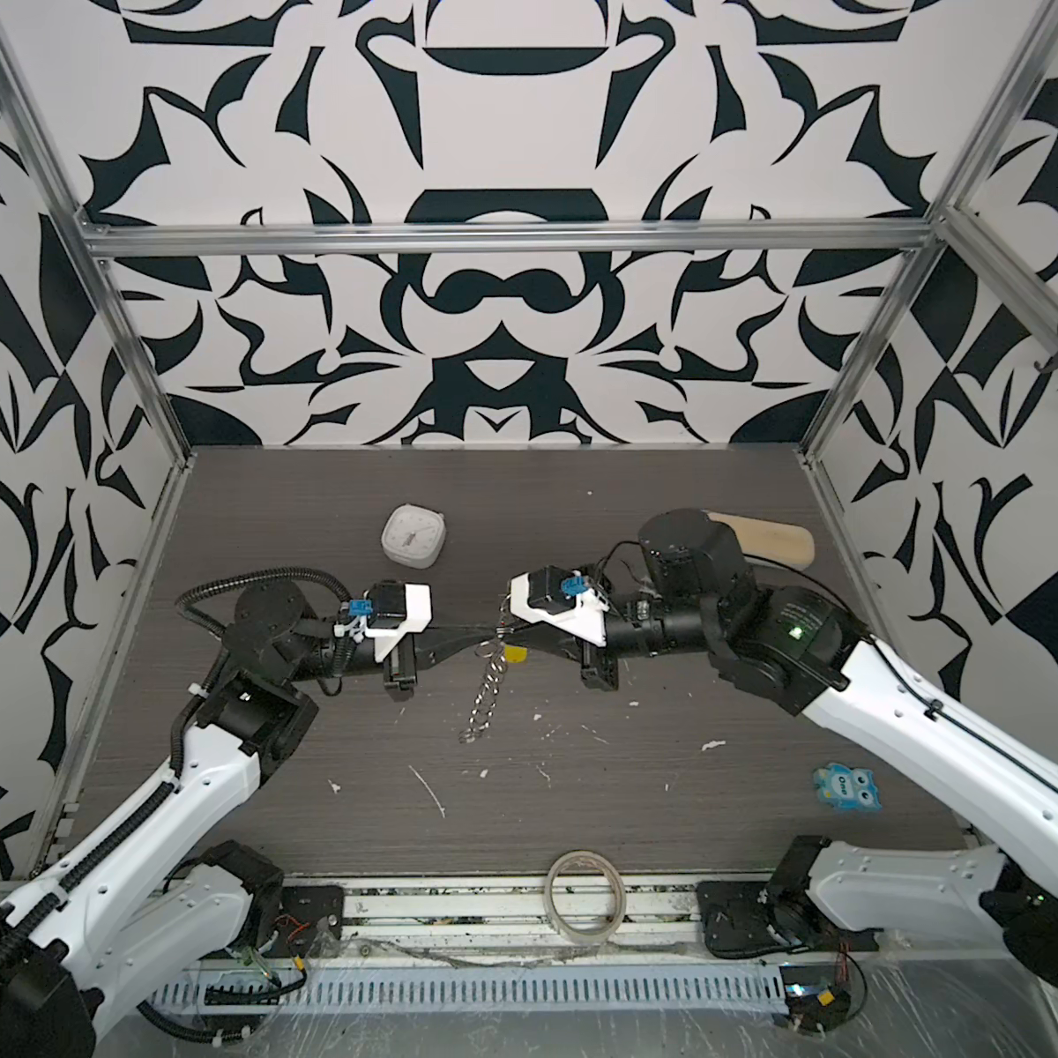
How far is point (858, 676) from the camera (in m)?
0.46
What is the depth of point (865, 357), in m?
1.09
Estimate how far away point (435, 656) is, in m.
0.63
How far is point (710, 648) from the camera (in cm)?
50.5
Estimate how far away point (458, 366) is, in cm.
113.9
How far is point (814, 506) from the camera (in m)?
1.18
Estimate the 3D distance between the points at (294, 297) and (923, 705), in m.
0.94
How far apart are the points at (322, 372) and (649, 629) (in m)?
0.80
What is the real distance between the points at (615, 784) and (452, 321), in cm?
72.2
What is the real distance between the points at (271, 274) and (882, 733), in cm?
94.7
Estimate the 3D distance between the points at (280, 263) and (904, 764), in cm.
95.7
